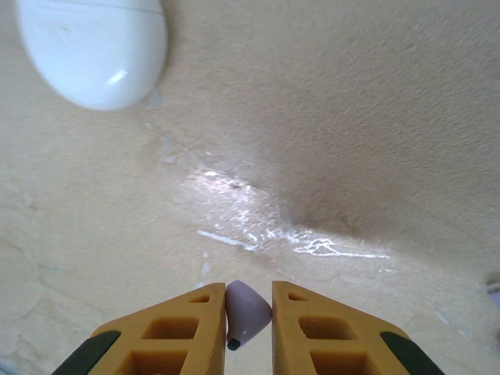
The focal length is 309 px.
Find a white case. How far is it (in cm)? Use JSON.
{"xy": [94, 48], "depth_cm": 9.2}
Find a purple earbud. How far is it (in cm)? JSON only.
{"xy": [248, 312], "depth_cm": 9.1}
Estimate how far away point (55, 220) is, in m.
0.161
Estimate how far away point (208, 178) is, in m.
0.118
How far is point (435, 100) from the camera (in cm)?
8.3
